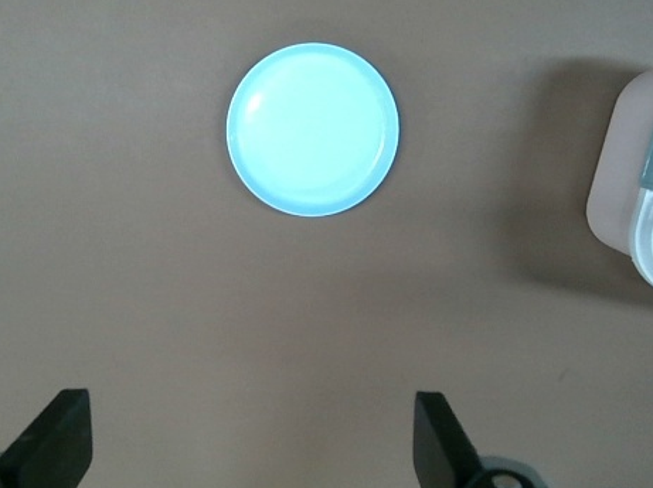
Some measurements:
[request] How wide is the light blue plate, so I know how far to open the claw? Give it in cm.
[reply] Something like 18.6cm.
